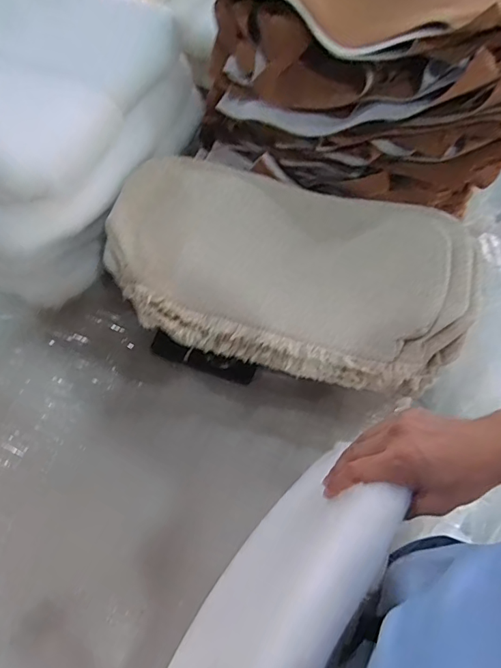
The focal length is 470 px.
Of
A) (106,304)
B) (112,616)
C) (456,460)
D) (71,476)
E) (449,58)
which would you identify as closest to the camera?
(456,460)

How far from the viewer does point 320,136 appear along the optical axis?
0.737m

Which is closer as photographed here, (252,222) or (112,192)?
(112,192)

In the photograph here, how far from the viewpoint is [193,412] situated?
2.208 feet

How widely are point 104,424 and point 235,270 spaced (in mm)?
289

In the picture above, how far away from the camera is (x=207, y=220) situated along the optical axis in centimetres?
69.7

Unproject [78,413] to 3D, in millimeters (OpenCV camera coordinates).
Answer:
(-253, 119, 649)

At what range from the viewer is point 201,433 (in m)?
0.660

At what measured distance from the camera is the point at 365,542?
40.1 centimetres

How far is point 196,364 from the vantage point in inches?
27.92

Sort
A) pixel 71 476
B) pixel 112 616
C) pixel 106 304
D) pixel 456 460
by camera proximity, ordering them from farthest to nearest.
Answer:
pixel 106 304, pixel 71 476, pixel 112 616, pixel 456 460

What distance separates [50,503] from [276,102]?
664 mm

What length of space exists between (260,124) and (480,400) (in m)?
0.556

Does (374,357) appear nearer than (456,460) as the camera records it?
No

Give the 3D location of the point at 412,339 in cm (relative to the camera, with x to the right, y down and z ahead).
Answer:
(19.8, 1.2, 62.7)

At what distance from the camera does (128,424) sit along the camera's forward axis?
0.652 m

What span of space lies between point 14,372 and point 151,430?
239 mm

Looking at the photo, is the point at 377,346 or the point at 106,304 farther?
the point at 106,304

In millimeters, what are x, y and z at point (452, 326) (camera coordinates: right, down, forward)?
(251, -4, 645)

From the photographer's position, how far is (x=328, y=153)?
763mm

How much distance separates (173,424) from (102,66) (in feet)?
1.662

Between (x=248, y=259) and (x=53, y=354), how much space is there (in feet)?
1.085

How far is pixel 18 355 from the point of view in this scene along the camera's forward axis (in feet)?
2.285
